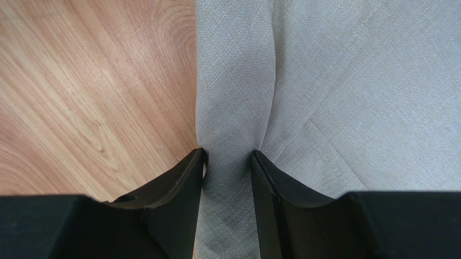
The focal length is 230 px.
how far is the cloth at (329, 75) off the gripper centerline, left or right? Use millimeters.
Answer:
Right: 67 millimeters.
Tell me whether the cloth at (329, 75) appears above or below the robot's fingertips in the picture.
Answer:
Above.
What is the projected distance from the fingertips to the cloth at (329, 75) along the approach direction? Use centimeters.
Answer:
Around 4.2 centimeters.
